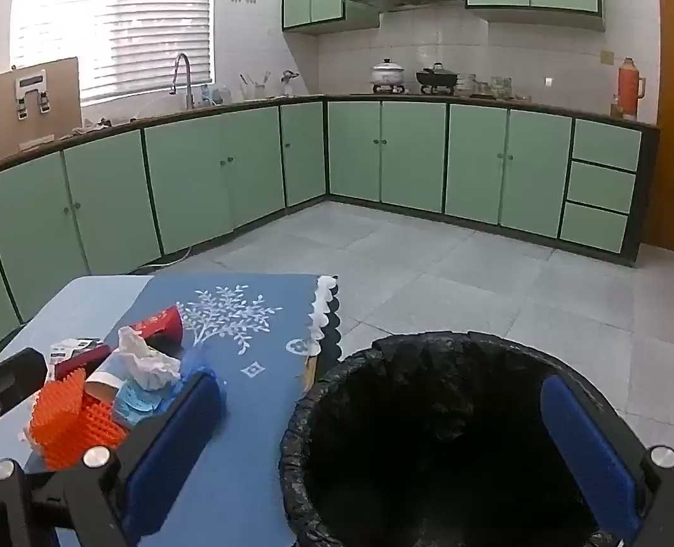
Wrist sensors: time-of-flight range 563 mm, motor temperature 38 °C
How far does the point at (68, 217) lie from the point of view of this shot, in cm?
145
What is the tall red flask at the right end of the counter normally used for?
Keeping drinks or water hot
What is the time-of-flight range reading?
563 mm
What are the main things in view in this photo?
A kitchen with green cabinets, a pot and a pan on the far counter, a red flask, a window with blinds, a table with a blue cloth and a pile of litter, and a black-lined bin.
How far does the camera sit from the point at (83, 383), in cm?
35
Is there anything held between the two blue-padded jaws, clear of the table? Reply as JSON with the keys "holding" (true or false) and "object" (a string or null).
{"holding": false, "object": null}
